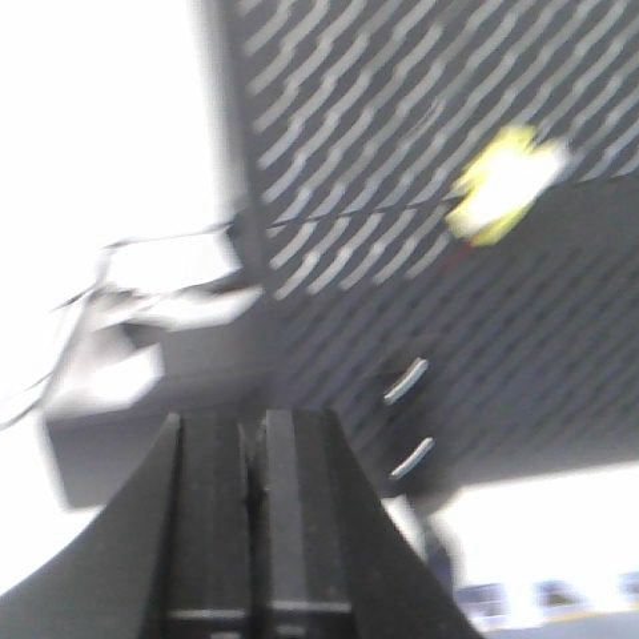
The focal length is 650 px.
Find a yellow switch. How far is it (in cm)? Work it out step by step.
Location: (506, 187)
Edges: (475, 157), (529, 207)
Size in pixels = √((529 - 475)² + (207 - 157)²) = 74 px
True size ≈ 3.5 cm
Distance = focal length × true size / size in pixels = 650 × 3.5 / 74 = 30.7 cm
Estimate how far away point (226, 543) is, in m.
0.08
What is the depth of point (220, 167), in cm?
31.8
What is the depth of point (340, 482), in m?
0.09
